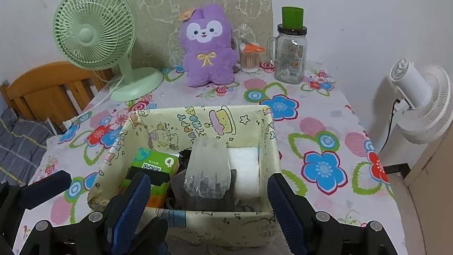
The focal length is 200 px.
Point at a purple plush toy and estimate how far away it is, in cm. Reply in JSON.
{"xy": [205, 37], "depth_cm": 45.9}
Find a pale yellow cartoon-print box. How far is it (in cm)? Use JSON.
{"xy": [161, 129], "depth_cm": 29.2}
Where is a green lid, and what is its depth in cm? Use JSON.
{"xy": [291, 15], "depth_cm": 36.8}
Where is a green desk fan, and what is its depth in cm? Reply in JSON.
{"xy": [95, 22], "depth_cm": 33.2}
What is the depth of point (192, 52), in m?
0.475
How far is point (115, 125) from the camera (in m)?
0.434
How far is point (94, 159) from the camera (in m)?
0.355
